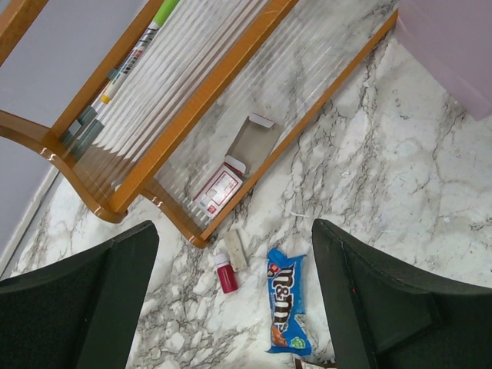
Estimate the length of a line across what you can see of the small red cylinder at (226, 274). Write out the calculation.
Actual span ~ 5.0 cm
Edges: (220, 254), (231, 291)
Span in pixels = sqrt((231 - 220)**2 + (291 - 254)**2) = 39 px
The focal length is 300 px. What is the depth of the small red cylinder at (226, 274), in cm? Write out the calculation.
Distance from the camera = focal length * actual span / span in pixels = 300 * 5.0 / 39 = 38.5 cm
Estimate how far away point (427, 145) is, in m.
0.357
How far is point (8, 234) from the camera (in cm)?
55.6
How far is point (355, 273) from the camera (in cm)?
9.2
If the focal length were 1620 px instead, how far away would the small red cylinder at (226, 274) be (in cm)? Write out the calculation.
Distance from the camera = focal length * actual span / span in pixels = 1620 * 5.0 / 39 = 207.7 cm
